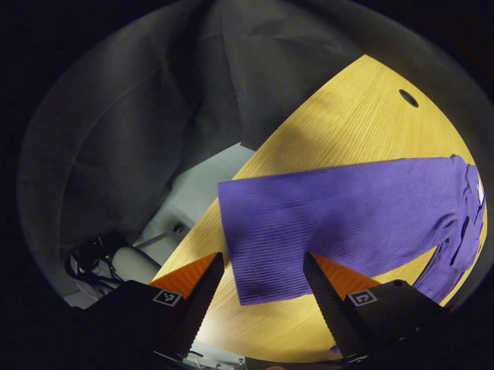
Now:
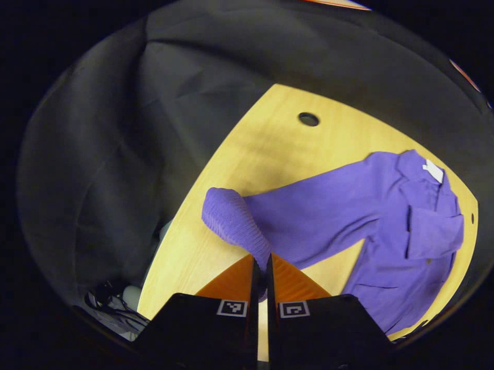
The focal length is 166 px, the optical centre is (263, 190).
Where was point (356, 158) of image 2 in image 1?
[446, 154]
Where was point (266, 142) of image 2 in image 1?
[386, 100]
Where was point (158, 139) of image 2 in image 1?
[206, 74]
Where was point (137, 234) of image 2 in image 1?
[148, 182]
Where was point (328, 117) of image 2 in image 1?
[423, 105]
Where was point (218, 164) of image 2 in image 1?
[341, 99]
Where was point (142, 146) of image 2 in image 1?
[185, 79]
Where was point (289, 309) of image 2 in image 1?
on the gripper
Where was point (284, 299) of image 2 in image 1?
on the gripper
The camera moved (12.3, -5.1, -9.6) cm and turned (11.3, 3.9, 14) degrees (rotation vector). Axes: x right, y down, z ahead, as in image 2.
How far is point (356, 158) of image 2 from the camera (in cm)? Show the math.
Match in image 1: (446, 154)
Lens distortion: too large to triangulate
Estimated depth ≈ 29.2 cm
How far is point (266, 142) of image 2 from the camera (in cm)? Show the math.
Match in image 1: (386, 100)
Lens distortion: too large to triangulate
Estimated depth ≈ 29.1 cm
